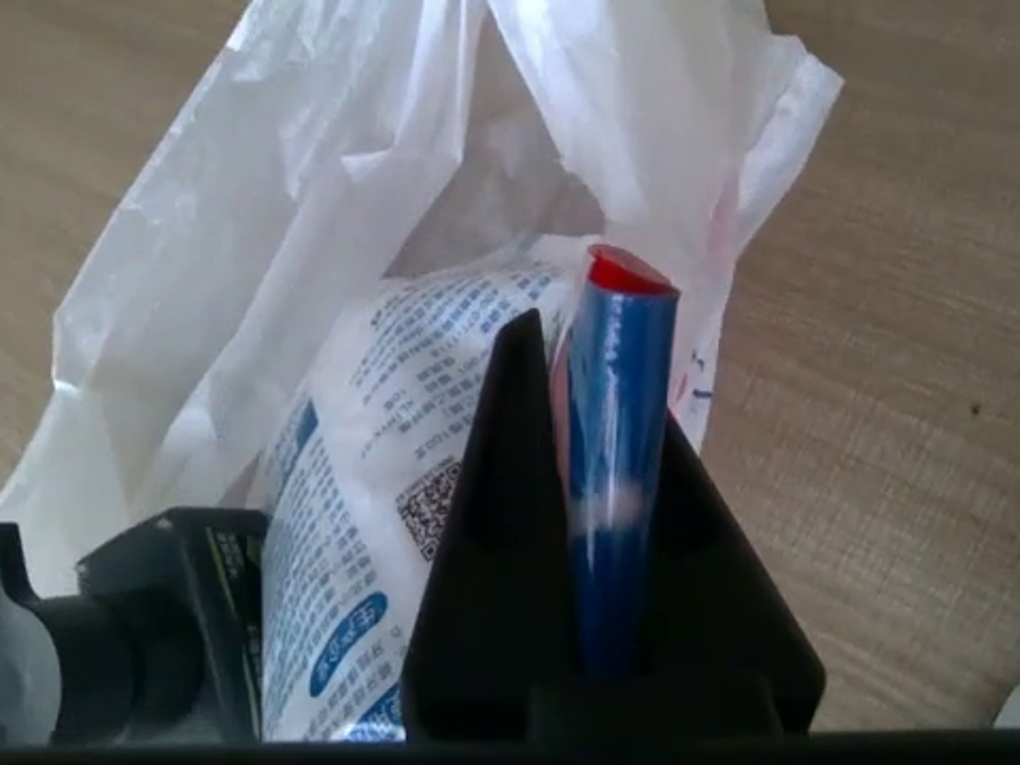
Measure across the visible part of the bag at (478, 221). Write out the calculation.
Real span ≈ 27.8 cm
Endpoints: (54, 322), (813, 142)
Span in pixels = sqrt((813 - 54)^2 + (322 - 142)^2) = 780 px
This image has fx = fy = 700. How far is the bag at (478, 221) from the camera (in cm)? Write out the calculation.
Depth = focal length * real span / span in pixels = 700 * 27.8 / 780 = 24.9 cm
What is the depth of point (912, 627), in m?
0.190
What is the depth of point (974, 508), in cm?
19.1
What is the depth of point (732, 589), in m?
0.074
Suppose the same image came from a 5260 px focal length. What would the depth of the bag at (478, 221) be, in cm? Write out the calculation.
Depth = focal length * real span / span in pixels = 5260 * 27.8 / 780 = 187.5 cm
